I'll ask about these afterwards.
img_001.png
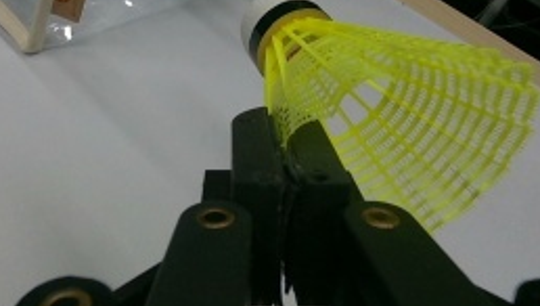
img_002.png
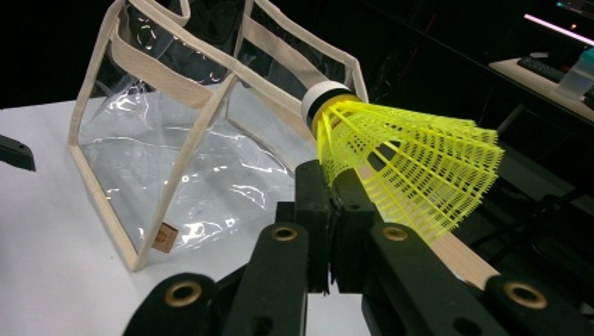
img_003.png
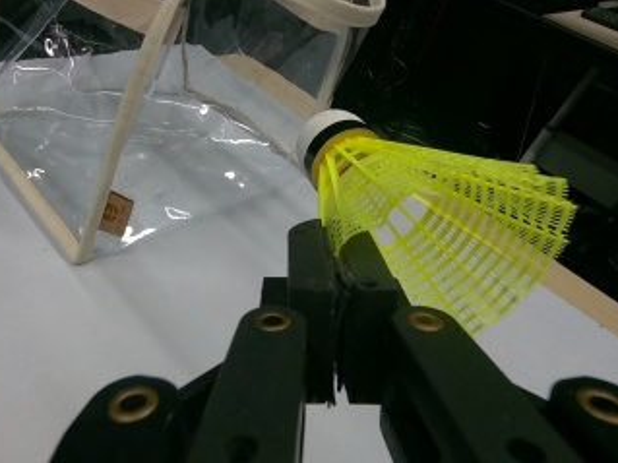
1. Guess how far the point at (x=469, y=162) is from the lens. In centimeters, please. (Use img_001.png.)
11.4 cm
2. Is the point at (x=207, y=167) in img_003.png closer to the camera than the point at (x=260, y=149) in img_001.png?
no
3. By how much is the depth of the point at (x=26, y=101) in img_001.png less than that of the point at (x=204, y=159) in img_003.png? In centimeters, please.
16.6 cm
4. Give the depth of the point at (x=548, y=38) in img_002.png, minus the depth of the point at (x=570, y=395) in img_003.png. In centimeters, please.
111.9 cm
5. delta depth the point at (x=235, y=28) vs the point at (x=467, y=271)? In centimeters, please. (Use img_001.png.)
8.1 cm
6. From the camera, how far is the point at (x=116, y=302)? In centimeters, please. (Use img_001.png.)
5.9 cm
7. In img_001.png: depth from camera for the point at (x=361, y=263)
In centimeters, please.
6.8 cm
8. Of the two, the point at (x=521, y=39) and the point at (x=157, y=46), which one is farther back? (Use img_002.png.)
the point at (x=521, y=39)
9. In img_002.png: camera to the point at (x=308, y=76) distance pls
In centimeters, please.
35.7 cm
